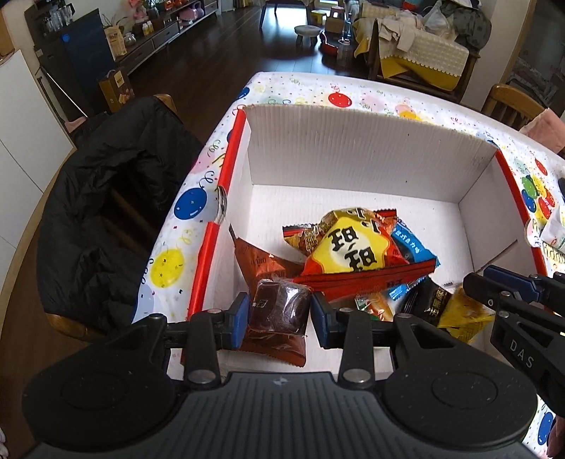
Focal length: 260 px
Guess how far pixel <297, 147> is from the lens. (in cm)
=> About 25.4 cm.
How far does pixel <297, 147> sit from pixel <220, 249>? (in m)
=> roughly 0.140 m
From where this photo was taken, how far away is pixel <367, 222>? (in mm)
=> Its depth is about 184 mm.
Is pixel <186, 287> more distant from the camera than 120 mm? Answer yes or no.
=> Yes
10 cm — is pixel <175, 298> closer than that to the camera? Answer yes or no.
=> No
